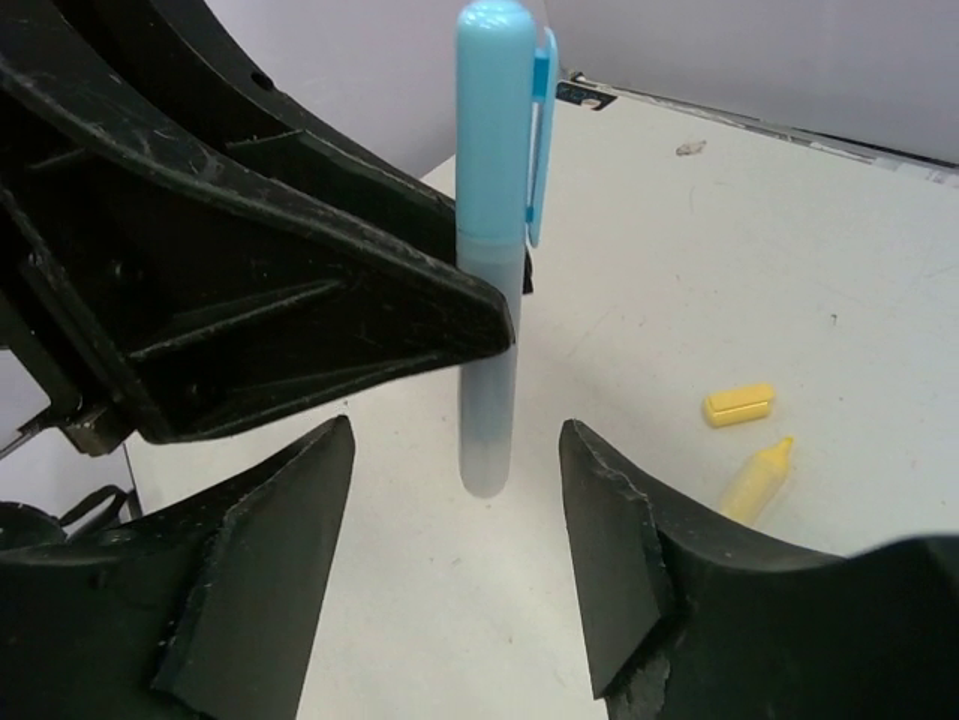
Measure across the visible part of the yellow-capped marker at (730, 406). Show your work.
Physical size ~ 4.6 cm
Edges: (704, 413), (774, 397)
Apparent size = sqrt((774 - 704)**2 + (413 - 397)**2) = 72 px
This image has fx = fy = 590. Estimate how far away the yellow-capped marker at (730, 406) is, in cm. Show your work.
Distance from the camera = focal length * physical size / apparent size = 590 * 4.6 / 72 = 37.7 cm
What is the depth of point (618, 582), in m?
0.088
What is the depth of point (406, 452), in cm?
48.5
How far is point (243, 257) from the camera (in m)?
0.119
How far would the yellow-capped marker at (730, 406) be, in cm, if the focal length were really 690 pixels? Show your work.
Distance from the camera = focal length * physical size / apparent size = 690 * 4.6 / 72 = 44.1 cm
